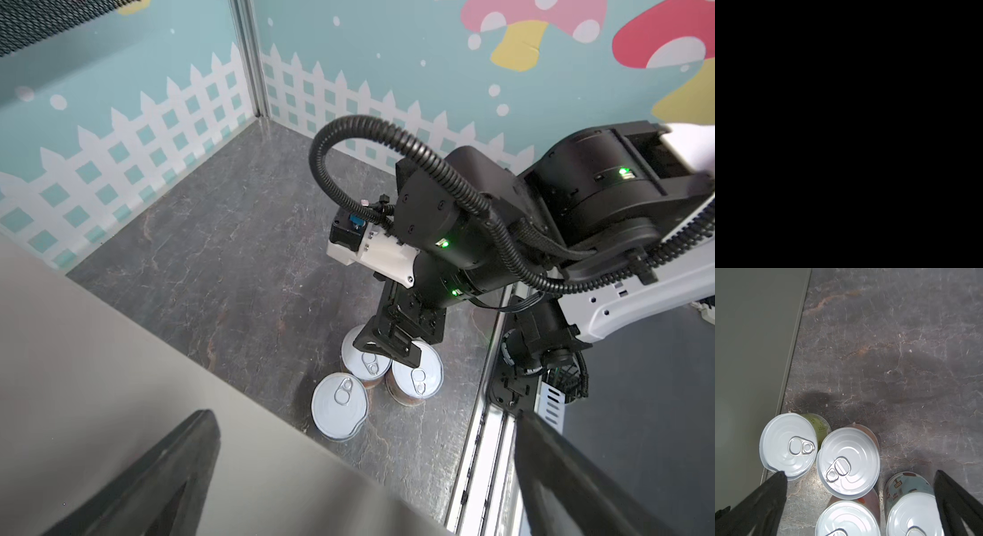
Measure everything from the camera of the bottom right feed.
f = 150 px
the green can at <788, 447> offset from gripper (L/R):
Left: 8.6 cm.
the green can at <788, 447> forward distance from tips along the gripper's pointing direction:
7.7 cm.
